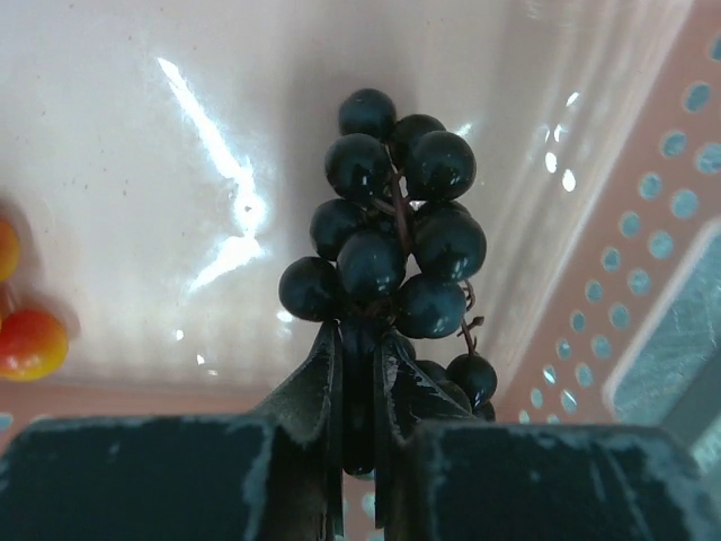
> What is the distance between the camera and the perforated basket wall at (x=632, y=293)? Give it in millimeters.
149 mm.
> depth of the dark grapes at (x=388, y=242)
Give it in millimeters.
118 mm.
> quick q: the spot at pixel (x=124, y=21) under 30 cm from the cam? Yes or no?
Yes.
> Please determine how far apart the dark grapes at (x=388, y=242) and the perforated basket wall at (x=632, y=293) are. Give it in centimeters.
9.2 cm.
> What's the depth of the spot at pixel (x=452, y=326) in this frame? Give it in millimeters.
121 mm.
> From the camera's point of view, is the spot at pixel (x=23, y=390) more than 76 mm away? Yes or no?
Yes.
